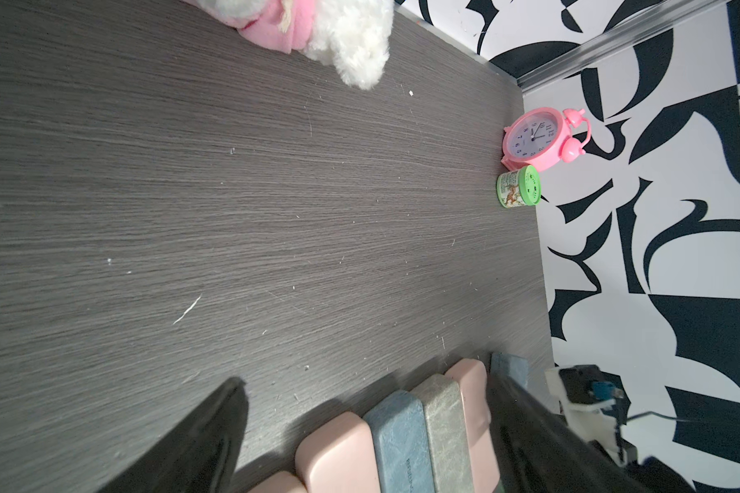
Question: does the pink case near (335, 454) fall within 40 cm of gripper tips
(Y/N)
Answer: Y.

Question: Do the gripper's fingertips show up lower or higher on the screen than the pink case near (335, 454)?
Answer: Higher.

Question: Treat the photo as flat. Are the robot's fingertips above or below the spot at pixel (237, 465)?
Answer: Above.

